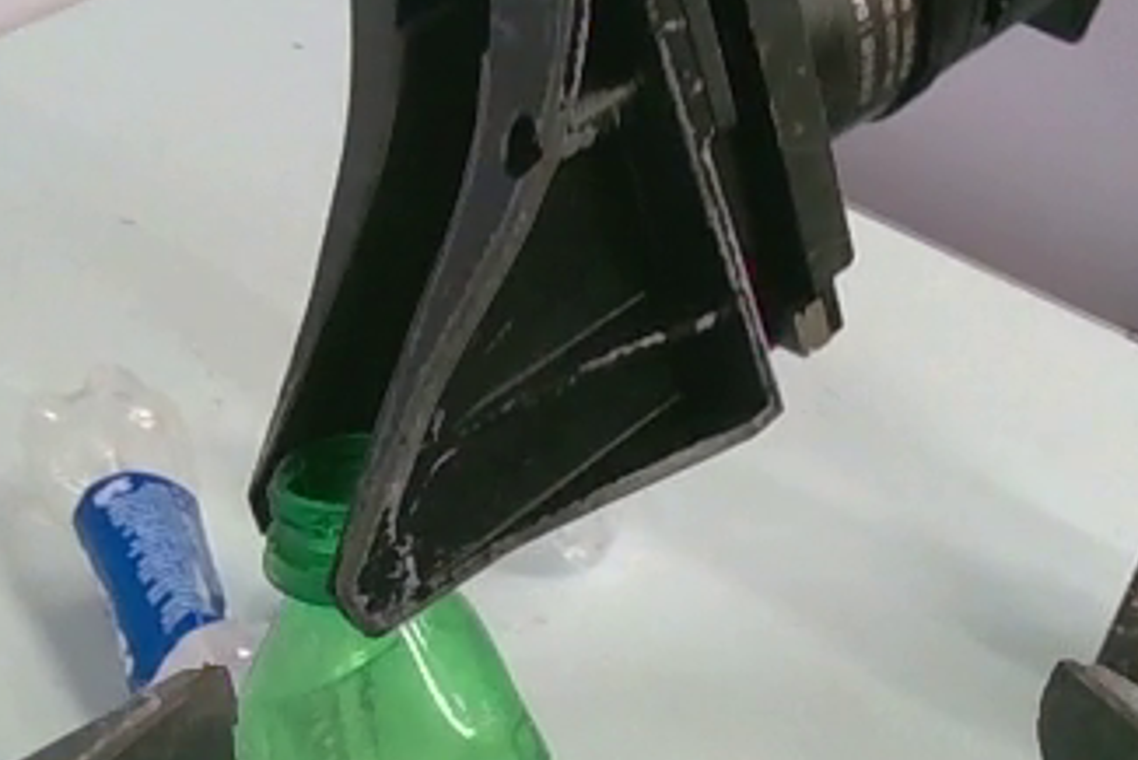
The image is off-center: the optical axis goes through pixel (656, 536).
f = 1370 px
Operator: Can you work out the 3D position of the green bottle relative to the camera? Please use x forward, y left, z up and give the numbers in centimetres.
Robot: (23.6, 4.6, -3.7)
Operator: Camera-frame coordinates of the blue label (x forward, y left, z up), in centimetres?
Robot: (48.0, 18.1, 0.1)
